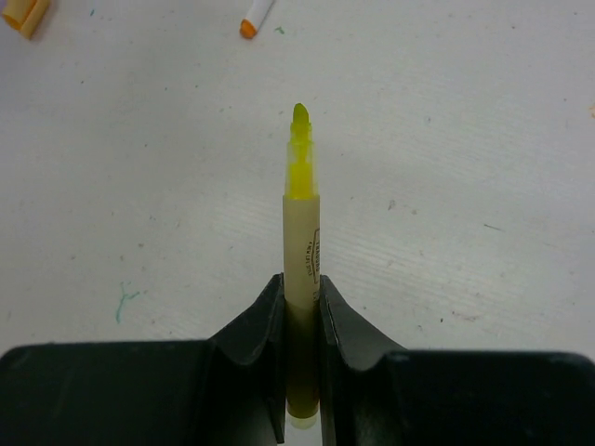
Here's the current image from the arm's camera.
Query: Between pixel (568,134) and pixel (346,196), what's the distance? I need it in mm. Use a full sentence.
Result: Between pixel (568,134) and pixel (346,196), the distance is 149 millimetres.
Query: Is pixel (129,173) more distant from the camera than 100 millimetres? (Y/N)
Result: Y
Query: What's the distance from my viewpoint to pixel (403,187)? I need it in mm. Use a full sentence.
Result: The camera is separated from pixel (403,187) by 238 millimetres.
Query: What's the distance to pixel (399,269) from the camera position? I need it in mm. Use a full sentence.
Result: The distance between the lens and pixel (399,269) is 227 millimetres.
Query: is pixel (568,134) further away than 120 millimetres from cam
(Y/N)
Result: Y
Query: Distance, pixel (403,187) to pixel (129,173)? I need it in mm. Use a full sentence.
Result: Taking depth into account, pixel (403,187) and pixel (129,173) are 192 millimetres apart.
